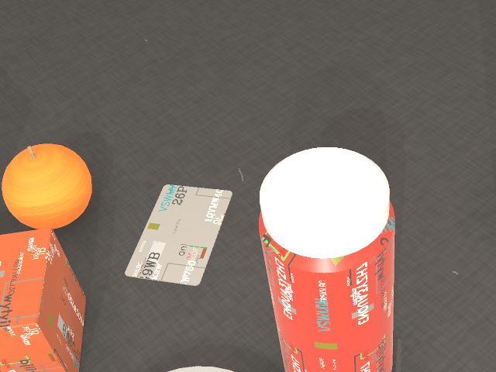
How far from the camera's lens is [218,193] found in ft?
1.79

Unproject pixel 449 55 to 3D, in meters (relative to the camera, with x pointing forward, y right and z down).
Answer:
(0.624, 0.169, -0.109)

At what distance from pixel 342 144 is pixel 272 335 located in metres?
0.17

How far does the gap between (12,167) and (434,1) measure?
15.85 inches

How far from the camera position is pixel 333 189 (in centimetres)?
33.0

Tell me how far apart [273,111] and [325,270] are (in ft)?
0.97

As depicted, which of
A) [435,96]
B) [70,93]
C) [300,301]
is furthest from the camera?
[70,93]

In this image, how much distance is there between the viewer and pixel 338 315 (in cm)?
34.7

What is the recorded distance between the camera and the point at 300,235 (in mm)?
315

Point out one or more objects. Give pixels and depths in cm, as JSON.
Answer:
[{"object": "card", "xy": [180, 235], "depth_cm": 52.3}]

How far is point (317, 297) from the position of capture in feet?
1.11

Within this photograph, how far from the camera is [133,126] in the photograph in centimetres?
61.3

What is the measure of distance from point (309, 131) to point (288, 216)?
0.27 meters

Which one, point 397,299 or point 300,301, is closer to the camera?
point 300,301

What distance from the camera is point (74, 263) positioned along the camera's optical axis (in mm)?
519

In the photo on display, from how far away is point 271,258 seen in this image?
1.112 ft

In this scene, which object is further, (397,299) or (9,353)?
(397,299)

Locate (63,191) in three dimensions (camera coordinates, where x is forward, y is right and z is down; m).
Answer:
(0.509, -0.126, 0.003)
